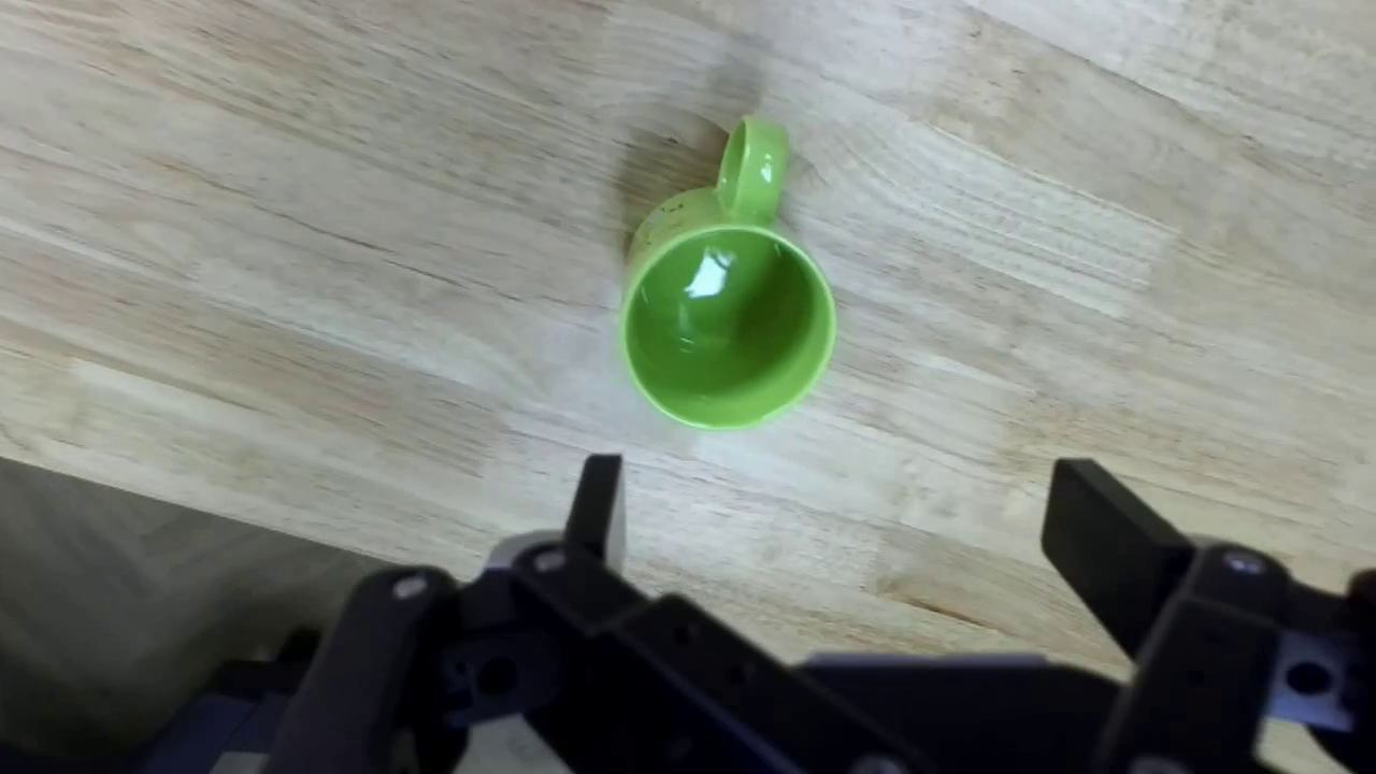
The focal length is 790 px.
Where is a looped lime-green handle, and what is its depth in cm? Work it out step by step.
Location: (757, 146)
Endpoints: (742, 220), (763, 119)
Apparent span = √((763 - 742)² + (220 - 119)²) = 103 px
True span ≈ 4.2 cm
Depth = focal length × true span / apparent span = 790 × 4.2 / 103 = 32.2 cm
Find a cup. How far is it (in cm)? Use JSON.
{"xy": [728, 307], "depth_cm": 39.3}
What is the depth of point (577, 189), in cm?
37.6
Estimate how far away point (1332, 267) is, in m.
0.413
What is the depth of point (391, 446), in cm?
42.4
